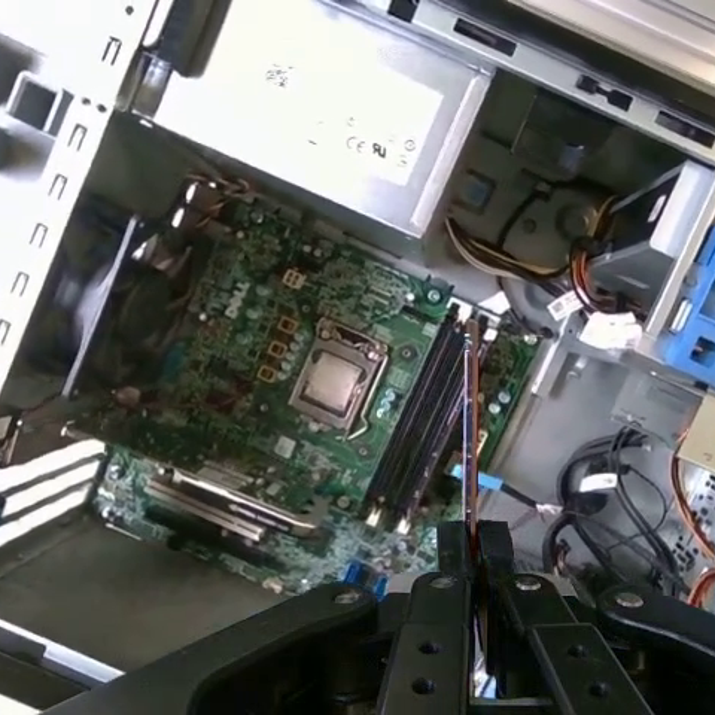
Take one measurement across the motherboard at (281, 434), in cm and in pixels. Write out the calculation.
Physical span ≈ 24.4 cm
Edge pixels: (223, 566), (364, 250)
Span in the image = √((364 - 223)² + (566 - 250)²) = 346 px
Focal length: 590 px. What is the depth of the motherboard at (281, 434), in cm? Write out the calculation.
Distance = focal length · physical span / span in the image = 590 · 24.4 / 346 = 41.6 cm
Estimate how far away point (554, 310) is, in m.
0.38
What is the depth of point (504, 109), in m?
0.29
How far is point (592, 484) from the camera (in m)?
0.39
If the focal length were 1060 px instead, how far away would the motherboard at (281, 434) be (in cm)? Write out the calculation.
Distance = focal length · physical span / span in the image = 1060 · 24.4 / 346 = 74.8 cm
